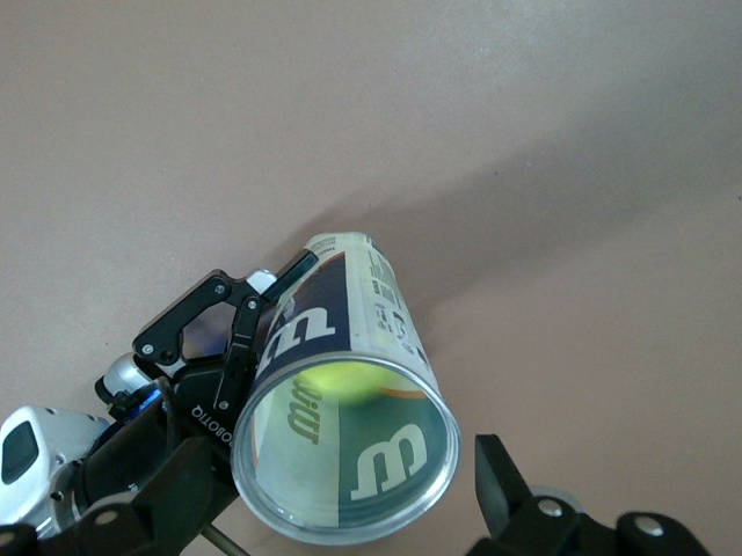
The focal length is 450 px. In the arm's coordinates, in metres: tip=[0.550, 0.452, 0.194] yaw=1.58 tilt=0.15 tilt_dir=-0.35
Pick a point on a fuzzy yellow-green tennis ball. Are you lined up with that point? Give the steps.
Fuzzy yellow-green tennis ball: pixel (349, 381)
Going straight down, the gripper lands at: (355, 378)
Error right in the image ≈ -0.003 m
Error up in the image ≈ -0.002 m
Image right, in the arm's axes = (cos(yaw), sin(yaw)) = (cos(1.58), sin(1.58)) = (-0.009, 1.000)
Image up, in the arm's axes = (-sin(yaw), cos(yaw)) = (-1.000, -0.009)
Move = error right × image right + error up × image up = -0.003 × (-0.009, 1.000) + (-0.002) × (-1.000, -0.009) = (0.002, -0.003) m
New position = tip + move = (0.550, 0.452) + (0.002, -0.003) = (0.552, 0.449) m
Length of the move = √(0.002² + (-0.003)²) = 0.004 m
Lined up (within 0.02 m)? 0.004 < 0.02, so yes
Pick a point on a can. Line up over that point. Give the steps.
Can: pixel (346, 448)
Going straight down, the gripper lands at: (355, 378)
Error right in the image ≈ -0.002 m
Error up in the image ≈ -0.019 m
Image right, in the arm's axes = (cos(yaw), sin(yaw)) = (cos(1.58), sin(1.58)) = (-0.009, 1.000)
Image up, in the arm's axes = (-sin(yaw), cos(yaw)) = (-1.000, -0.009)
Move = error right × image right + error up × image up = -0.002 × (-0.009, 1.000) + (-0.019) × (-1.000, -0.009) = (0.019, -0.002) m
New position = tip + move = (0.550, 0.452) + (0.019, -0.002) = (0.569, 0.450) m
Length of the move = √(0.019² + (-0.002)²) = 0.019 m
Lined up before moving (within 0.02 m)? 0.019 < 0.02, so yes
